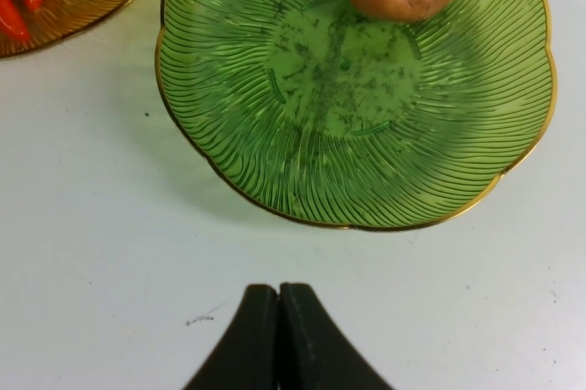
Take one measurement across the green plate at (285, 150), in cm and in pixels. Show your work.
True size ≈ 24.4 cm
Edge pixels: (159, 88), (557, 88)
Apparent size = 557 - 159 = 398 px
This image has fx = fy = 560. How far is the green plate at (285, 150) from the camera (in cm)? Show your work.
Distance from the camera = focal length * true size / apparent size = 560 * 24.4 / 398 = 34.3 cm
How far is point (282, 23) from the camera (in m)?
0.402
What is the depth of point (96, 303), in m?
0.346
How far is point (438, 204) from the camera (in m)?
0.336
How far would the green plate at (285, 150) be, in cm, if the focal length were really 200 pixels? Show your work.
Distance from the camera = focal length * true size / apparent size = 200 * 24.4 / 398 = 12.3 cm
